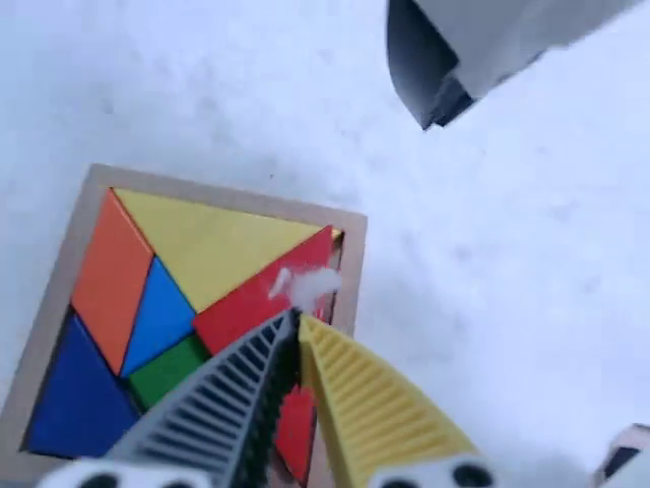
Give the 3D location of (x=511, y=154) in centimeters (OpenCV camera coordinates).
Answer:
(9.3, -4.5, 22.9)

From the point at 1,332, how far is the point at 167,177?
0.09 metres

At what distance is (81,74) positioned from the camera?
0.709 feet

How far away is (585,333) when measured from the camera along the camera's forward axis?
202 millimetres

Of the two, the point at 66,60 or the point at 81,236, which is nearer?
the point at 81,236

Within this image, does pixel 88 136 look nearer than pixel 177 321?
No

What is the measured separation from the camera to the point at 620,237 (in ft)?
0.72

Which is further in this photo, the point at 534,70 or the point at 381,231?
the point at 534,70

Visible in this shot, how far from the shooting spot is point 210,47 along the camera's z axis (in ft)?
0.75

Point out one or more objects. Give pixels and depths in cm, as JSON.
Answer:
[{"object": "yellow triangle", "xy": [218, 245], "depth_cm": 18.7}, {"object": "light blue triangle", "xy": [157, 316], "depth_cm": 17.4}, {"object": "red triangle", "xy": [255, 306], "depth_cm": 18.0}, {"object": "dark blue triangle", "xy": [76, 402], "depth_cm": 16.2}]

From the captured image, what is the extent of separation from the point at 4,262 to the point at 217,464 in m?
0.16

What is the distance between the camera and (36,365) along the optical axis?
0.542ft

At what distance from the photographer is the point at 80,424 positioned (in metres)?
0.16

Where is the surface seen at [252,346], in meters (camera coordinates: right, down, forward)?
(-0.018, 0.024, 0.111)

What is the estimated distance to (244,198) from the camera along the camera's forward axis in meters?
0.20

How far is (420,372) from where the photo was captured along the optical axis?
0.19 meters

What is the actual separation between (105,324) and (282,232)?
0.08 m

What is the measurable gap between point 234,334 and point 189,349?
0.055ft
